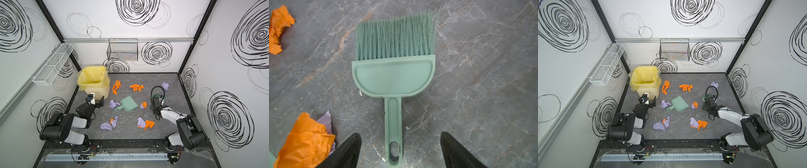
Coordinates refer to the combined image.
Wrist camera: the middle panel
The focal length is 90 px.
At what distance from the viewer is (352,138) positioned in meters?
0.082

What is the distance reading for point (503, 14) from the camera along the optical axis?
5.41 inches

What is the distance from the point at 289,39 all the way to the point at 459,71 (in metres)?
0.294

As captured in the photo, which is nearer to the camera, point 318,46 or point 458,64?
point 458,64

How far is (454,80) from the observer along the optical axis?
0.129m

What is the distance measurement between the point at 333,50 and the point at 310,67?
0.155ft

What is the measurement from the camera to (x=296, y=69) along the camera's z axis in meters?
0.160

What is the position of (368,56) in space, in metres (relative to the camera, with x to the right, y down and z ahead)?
(-0.052, -0.041, 0.150)

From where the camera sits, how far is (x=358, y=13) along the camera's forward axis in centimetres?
16.5

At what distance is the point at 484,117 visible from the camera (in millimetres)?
118

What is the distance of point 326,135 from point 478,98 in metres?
0.206

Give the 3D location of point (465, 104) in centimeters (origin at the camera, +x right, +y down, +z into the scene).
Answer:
(8.5, 2.5, 12.3)

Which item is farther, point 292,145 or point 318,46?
point 318,46

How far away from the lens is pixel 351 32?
6.31 inches

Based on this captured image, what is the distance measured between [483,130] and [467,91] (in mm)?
48

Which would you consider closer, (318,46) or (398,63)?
(398,63)

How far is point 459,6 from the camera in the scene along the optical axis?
14.7cm
